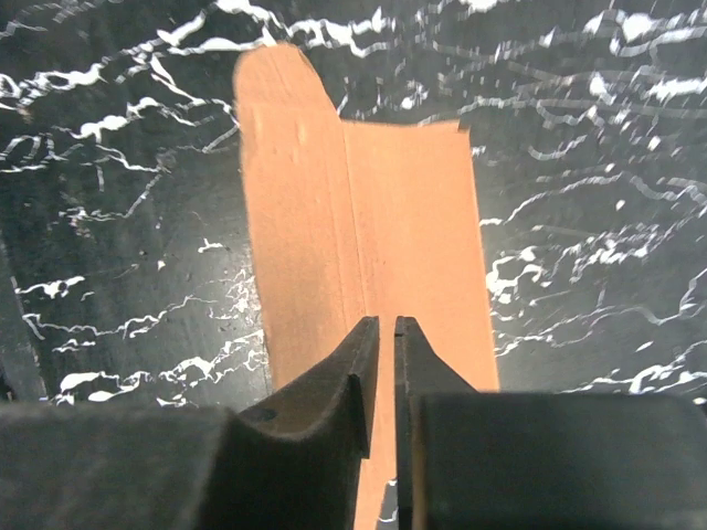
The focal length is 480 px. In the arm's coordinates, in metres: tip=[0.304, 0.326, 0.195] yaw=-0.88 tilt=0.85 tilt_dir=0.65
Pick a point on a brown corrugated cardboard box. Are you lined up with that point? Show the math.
Brown corrugated cardboard box: pixel (361, 198)
Going straight down, the gripper lands at: (381, 290)
Offset right in the image ≈ -0.013 m
Offset up in the image ≈ 0.061 m
Image right, in the arm's axes = (cos(yaw), sin(yaw)) = (cos(-0.88), sin(-0.88)) = (0.637, -0.771)
Image up, in the arm's axes = (-sin(yaw), cos(yaw)) = (0.771, 0.637)
Move = offset right × image right + offset up × image up = -0.013 × (0.637, -0.771) + 0.061 × (0.771, 0.637) = (0.039, 0.049) m
Target = tip + move = (0.304, 0.326) + (0.039, 0.049) = (0.343, 0.375) m
Distance to move = √(0.039² + 0.049²) = 0.063 m
Lined up (within 0.02 m)? 0.063 ≥ 0.02, so no
